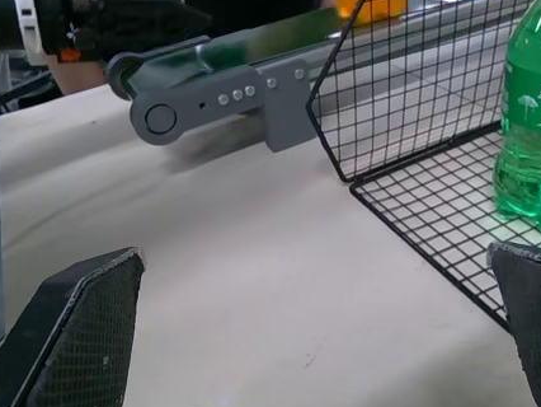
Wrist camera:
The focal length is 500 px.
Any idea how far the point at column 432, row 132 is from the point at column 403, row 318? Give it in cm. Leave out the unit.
19.7
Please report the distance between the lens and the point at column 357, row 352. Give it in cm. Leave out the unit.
23.2
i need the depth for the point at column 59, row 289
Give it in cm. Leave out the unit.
7.4
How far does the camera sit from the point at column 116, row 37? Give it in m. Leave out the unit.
0.335
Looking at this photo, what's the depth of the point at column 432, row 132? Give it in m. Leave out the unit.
0.395
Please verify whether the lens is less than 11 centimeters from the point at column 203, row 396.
No
